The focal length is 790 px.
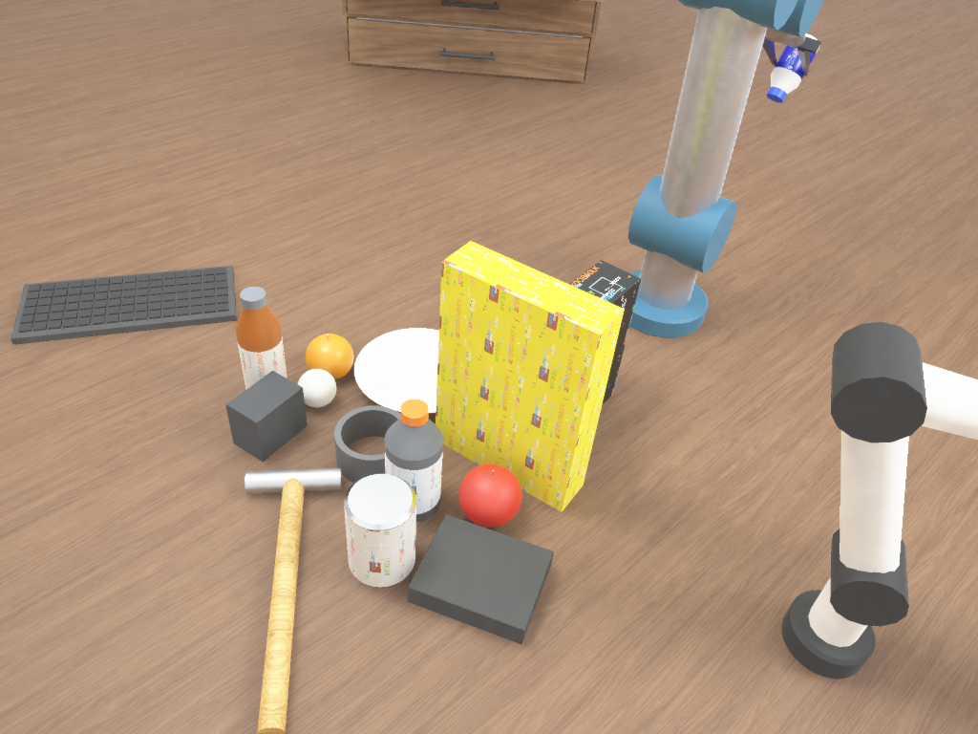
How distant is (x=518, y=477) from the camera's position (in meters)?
0.97

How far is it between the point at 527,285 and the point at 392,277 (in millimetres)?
512

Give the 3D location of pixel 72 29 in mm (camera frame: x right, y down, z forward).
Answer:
(-1042, -844, 1983)

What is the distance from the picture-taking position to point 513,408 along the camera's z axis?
0.91 m

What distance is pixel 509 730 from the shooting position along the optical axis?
2.490 feet

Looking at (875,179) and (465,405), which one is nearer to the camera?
(465,405)

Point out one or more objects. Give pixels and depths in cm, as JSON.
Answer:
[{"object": "can", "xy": [380, 529], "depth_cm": 79.3}, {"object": "box", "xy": [266, 415], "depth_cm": 94.9}]

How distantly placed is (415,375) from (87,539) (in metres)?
0.45

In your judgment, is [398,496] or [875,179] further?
[875,179]

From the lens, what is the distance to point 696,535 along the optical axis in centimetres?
94.9

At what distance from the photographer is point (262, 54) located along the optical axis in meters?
1.95

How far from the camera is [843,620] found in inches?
30.93

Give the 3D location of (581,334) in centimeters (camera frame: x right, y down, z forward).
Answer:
(9.2, -3.3, 78.9)

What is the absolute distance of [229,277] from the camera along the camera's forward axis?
123.9cm

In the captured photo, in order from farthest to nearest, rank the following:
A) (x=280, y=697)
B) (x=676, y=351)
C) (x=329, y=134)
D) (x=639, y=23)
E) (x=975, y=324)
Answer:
(x=639, y=23)
(x=329, y=134)
(x=975, y=324)
(x=676, y=351)
(x=280, y=697)

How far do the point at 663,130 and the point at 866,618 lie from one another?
4.244 ft

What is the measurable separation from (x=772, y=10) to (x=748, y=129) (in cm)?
99.8

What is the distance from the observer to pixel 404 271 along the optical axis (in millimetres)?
1309
